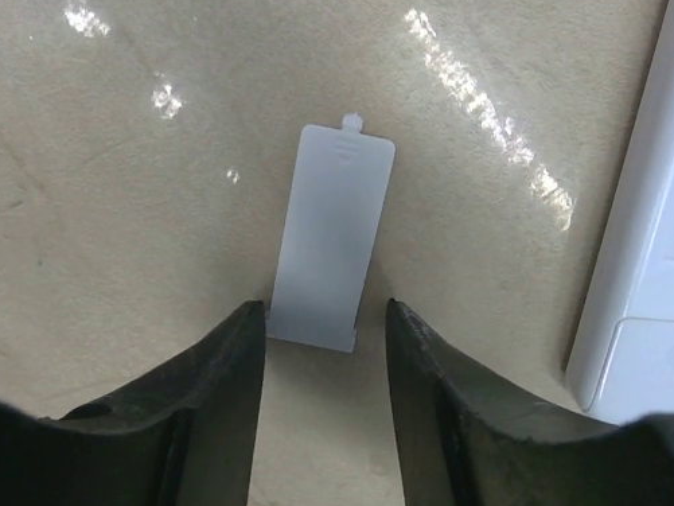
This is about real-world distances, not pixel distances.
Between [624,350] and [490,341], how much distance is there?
0.035 m

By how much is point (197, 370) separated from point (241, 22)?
0.266ft

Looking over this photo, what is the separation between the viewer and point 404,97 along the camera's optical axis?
0.129 meters

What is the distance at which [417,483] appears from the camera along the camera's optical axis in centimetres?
9.4

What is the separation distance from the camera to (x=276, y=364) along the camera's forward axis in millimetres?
158

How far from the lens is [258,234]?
5.63 inches

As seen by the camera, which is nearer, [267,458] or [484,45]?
[484,45]

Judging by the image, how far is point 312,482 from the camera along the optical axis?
0.174 meters

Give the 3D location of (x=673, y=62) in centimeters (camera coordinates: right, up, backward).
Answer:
(7.3, 4.1, -11.5)

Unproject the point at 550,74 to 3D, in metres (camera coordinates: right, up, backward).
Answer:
(0.052, 0.043, -0.127)

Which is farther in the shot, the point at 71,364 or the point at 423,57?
the point at 71,364

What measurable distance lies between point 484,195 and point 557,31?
42 millimetres

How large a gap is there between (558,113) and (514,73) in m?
0.015

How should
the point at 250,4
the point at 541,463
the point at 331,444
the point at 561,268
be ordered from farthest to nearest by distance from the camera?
the point at 331,444, the point at 561,268, the point at 250,4, the point at 541,463

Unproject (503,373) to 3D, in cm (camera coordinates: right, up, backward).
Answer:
(5.0, -3.6, -15.8)

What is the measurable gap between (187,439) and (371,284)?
0.087 m

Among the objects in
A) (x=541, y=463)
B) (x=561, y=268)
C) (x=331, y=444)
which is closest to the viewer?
(x=541, y=463)

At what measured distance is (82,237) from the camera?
14.3 centimetres

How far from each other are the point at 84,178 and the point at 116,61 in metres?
0.032

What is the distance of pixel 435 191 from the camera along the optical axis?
0.138m

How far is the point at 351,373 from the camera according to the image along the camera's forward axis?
0.159 meters

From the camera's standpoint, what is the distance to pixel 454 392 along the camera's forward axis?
0.272 ft

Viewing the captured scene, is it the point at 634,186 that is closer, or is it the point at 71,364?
the point at 634,186
